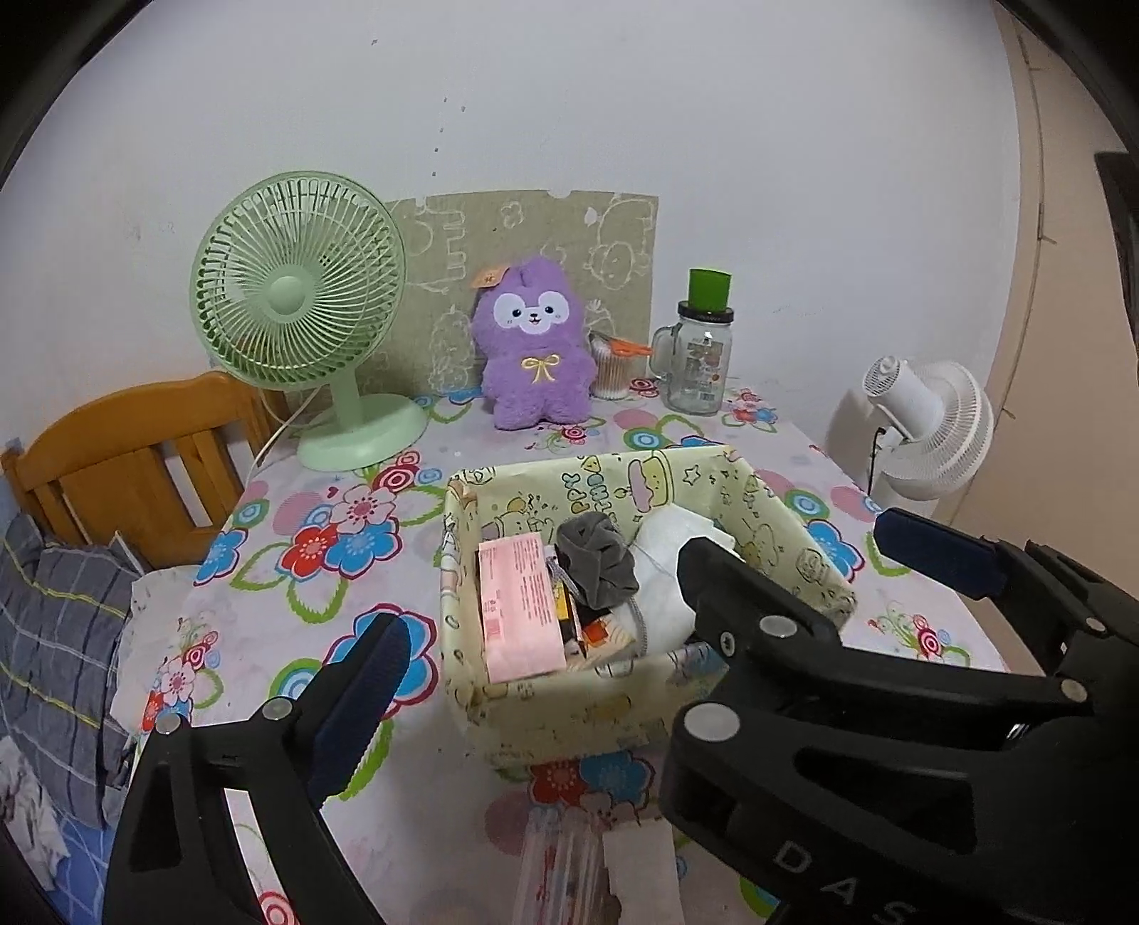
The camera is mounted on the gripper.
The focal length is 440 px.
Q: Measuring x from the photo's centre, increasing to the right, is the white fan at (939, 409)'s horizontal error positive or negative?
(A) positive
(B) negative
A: A
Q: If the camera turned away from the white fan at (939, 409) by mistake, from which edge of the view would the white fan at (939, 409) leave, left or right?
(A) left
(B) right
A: B
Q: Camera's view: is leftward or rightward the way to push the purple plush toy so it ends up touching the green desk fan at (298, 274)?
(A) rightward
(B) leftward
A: B
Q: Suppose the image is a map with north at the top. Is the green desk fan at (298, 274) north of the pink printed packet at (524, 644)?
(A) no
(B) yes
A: B
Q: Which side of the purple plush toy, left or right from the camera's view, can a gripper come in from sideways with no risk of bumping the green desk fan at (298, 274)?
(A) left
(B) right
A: B
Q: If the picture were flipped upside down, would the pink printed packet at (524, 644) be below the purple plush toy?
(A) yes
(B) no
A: B
